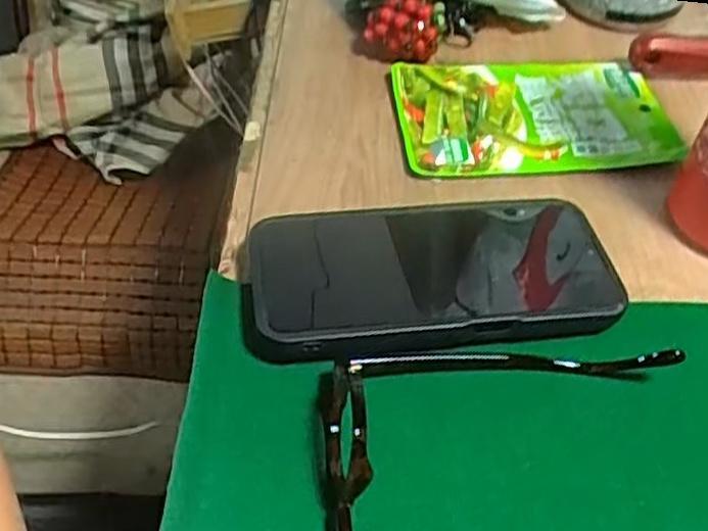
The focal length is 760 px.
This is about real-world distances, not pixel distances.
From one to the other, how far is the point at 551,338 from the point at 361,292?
0.13 meters

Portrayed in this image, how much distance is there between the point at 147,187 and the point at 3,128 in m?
0.22

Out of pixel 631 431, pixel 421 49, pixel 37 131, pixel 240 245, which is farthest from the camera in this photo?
pixel 37 131

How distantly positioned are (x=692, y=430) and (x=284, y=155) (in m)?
0.25

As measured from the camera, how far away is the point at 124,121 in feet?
3.31

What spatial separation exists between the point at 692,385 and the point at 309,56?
1.014ft

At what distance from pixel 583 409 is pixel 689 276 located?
11.0 cm

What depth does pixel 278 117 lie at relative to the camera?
1.460 ft

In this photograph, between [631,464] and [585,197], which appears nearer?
[631,464]

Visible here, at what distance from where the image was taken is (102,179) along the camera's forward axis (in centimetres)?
97.3

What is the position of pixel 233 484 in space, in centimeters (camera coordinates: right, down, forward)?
(-4.6, 8.4, 28.9)

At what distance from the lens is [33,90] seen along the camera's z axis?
0.96 metres

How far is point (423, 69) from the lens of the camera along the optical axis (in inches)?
19.36

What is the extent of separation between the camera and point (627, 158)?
436 mm

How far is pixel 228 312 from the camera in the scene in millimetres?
338

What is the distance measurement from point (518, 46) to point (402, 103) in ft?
0.44

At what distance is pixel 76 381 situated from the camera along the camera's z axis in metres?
0.87

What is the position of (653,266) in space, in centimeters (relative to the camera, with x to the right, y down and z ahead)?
(15.2, 0.0, 38.3)

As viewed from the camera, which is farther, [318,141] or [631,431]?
[318,141]

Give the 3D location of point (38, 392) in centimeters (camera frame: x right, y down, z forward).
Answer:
(-36.6, 14.8, 87.7)

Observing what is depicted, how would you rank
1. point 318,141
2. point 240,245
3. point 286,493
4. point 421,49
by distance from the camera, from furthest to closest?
point 421,49 → point 318,141 → point 240,245 → point 286,493

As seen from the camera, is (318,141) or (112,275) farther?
(112,275)

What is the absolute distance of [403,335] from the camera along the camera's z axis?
32.0cm
